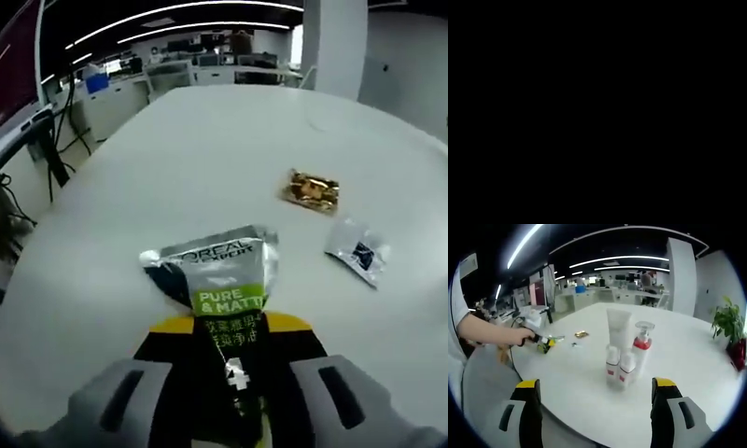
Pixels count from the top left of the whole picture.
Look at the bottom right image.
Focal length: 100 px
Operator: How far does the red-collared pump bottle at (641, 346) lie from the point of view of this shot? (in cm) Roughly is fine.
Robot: Depth: 19cm.
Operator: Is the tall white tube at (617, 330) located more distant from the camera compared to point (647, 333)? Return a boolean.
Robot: true
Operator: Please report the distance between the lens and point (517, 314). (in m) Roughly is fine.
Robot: Close to 0.67m.
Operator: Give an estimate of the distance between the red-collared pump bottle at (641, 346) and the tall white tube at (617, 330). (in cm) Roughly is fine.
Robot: Roughly 7cm.
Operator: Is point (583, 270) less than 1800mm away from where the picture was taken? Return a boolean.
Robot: false
